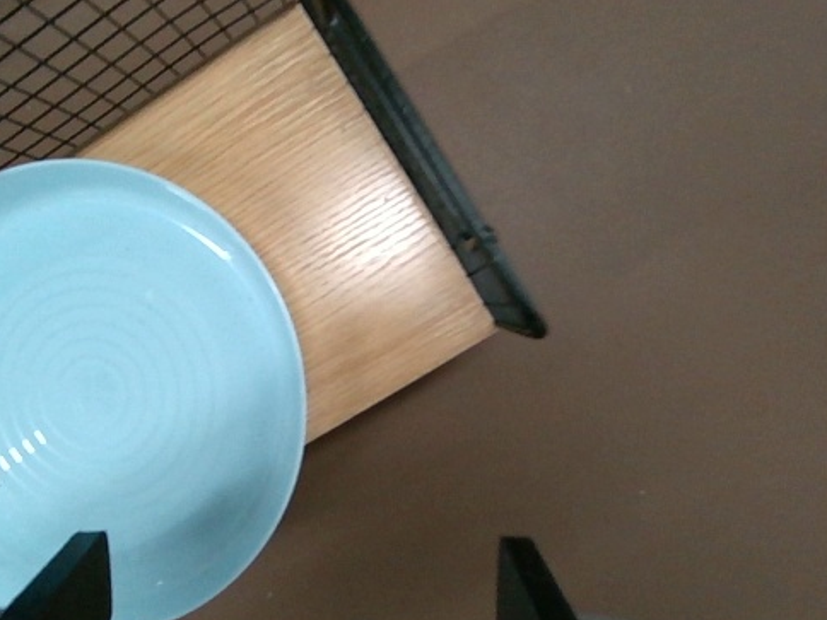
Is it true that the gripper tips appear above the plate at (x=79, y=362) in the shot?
No.

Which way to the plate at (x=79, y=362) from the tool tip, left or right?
Left, no doubt.

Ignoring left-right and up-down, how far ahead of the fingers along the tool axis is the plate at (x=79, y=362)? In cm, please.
10.5 cm.

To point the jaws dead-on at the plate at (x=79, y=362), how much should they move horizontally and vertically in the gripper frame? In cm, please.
Go 9.8 cm left and 2.8 cm up.

